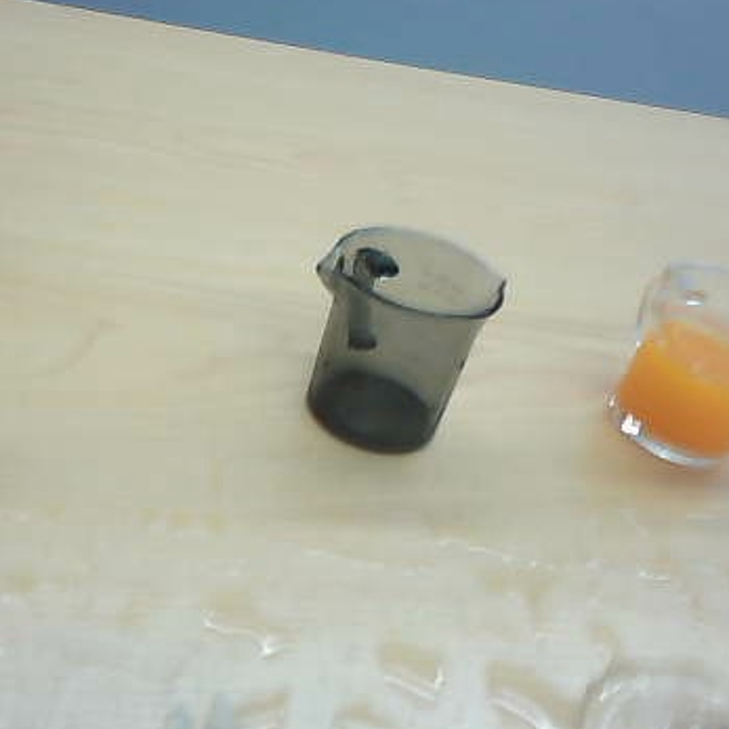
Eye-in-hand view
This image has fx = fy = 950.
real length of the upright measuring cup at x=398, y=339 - 8.1 cm.
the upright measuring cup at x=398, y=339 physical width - 5.0 cm.
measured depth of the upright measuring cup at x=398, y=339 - 30.6 cm.
